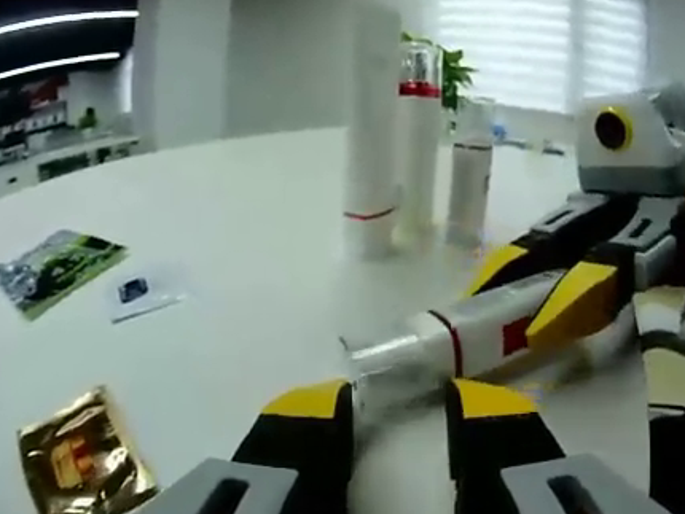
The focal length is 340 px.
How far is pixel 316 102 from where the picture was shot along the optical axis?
9.644ft

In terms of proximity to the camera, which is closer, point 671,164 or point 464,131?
point 671,164

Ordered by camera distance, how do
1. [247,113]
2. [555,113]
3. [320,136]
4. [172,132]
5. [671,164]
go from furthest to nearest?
[247,113], [172,132], [555,113], [320,136], [671,164]

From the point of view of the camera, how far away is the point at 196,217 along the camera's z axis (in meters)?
0.348

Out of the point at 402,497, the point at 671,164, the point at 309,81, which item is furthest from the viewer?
the point at 309,81

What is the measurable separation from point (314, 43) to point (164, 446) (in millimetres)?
3342

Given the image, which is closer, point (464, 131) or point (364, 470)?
point (364, 470)

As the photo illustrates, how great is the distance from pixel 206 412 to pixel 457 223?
0.231 metres

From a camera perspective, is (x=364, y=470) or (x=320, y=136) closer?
(x=364, y=470)

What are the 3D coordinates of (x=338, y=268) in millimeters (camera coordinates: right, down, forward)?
(-3, 8, 245)

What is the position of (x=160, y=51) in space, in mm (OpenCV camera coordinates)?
(-1518, -1540, 2018)

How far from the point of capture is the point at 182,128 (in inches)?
95.89

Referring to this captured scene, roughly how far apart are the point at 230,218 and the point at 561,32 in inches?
98.27

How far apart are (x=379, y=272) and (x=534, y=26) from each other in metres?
2.507

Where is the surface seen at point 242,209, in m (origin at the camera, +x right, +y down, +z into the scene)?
(-0.115, -0.052, 0.372)

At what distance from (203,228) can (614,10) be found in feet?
8.812

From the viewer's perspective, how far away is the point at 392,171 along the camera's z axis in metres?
0.239

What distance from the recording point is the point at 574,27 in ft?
4.901

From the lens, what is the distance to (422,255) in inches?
10.27

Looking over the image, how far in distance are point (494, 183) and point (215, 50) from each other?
286.1cm

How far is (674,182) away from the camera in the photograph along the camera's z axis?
121mm

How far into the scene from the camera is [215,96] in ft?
8.415

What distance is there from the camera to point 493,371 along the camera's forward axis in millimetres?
145
